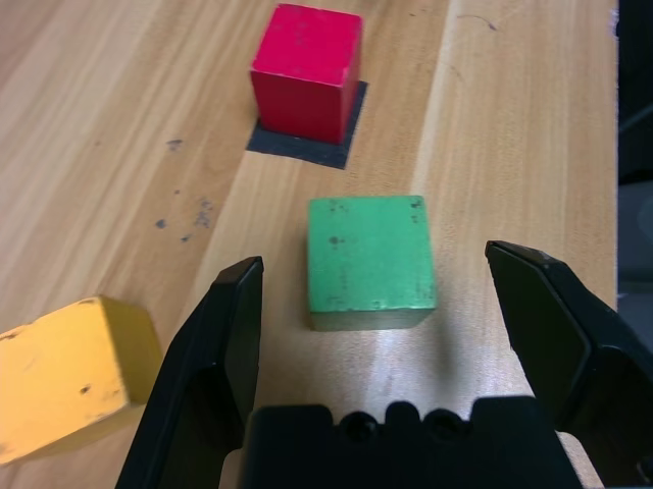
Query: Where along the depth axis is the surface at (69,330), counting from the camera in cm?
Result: Depth: 12.6cm.
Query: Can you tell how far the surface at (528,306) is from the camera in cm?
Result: Around 10.0cm.
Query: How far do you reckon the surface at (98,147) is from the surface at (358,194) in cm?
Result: Best guess: 13.1cm.
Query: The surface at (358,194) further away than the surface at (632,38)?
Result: Nope
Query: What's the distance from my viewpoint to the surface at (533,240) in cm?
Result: The surface at (533,240) sits about 17.6cm away.
